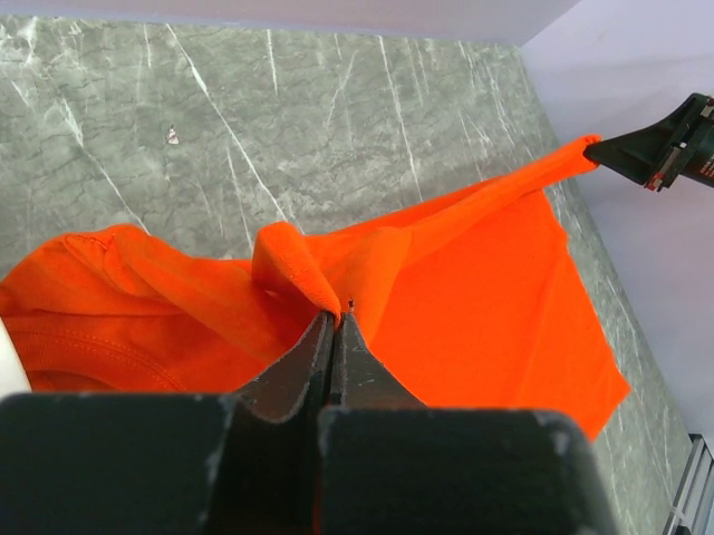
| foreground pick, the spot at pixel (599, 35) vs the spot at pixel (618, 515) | the spot at pixel (618, 515) |
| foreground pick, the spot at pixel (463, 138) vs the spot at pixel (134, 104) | the spot at pixel (134, 104) |
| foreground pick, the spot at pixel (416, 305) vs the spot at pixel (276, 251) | the spot at pixel (276, 251) |
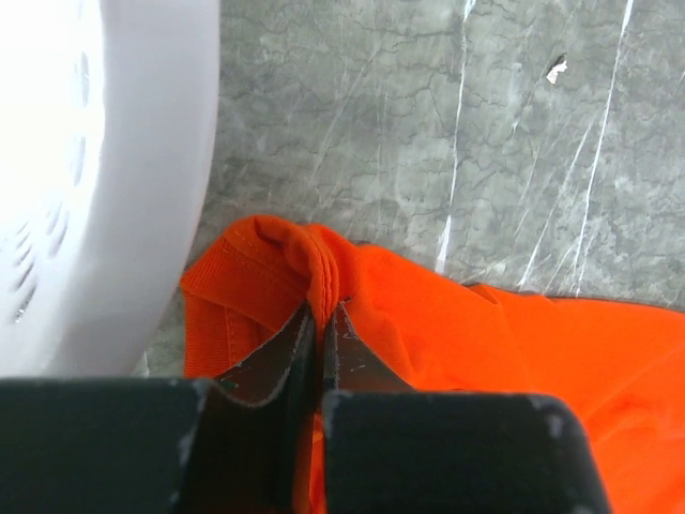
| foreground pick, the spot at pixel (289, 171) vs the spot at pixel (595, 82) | the spot at pixel (289, 171) |
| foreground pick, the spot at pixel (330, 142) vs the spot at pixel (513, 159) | the spot at pixel (330, 142) |
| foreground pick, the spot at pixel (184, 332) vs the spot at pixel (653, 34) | the spot at pixel (184, 332) |
